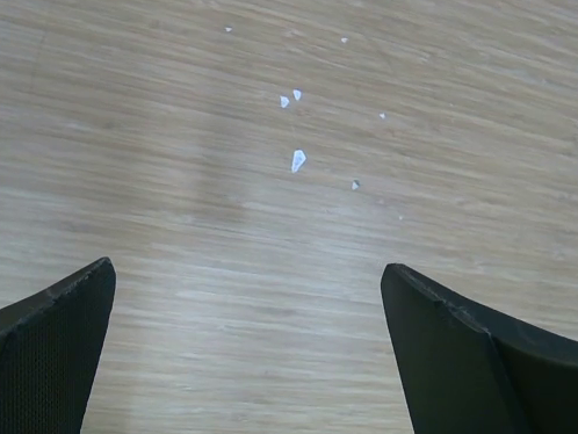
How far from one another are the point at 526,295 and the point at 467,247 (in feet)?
0.239

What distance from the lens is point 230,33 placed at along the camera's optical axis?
298 mm

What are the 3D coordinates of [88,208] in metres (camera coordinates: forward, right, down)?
(0.285, -0.129, -0.006)

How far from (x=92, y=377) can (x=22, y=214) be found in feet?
0.632

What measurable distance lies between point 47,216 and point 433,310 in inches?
9.95

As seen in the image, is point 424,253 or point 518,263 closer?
point 424,253

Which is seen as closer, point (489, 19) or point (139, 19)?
point (139, 19)

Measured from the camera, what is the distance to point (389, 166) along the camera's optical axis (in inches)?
13.38

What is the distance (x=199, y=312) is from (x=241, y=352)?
0.043 m

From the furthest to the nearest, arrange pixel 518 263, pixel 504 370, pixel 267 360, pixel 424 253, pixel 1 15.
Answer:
1. pixel 518 263
2. pixel 424 253
3. pixel 267 360
4. pixel 1 15
5. pixel 504 370

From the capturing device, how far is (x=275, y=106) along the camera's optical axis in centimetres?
31.1

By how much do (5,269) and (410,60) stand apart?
12.21 inches

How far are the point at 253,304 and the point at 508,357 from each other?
0.255 metres

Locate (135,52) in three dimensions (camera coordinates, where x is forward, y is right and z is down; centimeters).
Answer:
(28.2, -9.8, -10.4)

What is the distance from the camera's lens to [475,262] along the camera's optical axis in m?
0.370

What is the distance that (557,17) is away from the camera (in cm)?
36.6

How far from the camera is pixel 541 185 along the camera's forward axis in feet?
1.243

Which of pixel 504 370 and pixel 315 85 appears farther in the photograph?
pixel 315 85

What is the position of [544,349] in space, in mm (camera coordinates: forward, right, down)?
(79, 43, 22)

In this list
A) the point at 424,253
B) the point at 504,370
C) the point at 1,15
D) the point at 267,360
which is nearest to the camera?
the point at 504,370

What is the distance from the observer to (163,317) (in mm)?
306

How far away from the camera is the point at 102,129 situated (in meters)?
0.282

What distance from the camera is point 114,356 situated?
30.0 centimetres
